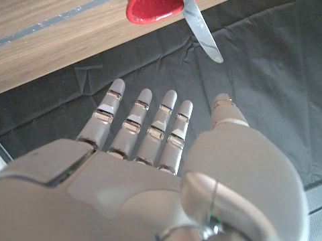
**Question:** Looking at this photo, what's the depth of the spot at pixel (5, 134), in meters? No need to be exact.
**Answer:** Approximately 0.52 m

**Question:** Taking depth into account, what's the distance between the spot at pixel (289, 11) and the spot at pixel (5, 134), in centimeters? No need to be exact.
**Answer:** Approximately 111 cm

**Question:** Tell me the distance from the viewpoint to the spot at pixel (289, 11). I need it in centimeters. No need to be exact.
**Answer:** Approximately 57 cm

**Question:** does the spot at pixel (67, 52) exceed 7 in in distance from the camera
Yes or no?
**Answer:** Yes

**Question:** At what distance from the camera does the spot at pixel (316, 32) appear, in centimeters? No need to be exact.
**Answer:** Approximately 59 cm

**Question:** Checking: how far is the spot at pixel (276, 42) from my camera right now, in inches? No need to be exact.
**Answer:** Approximately 23 in

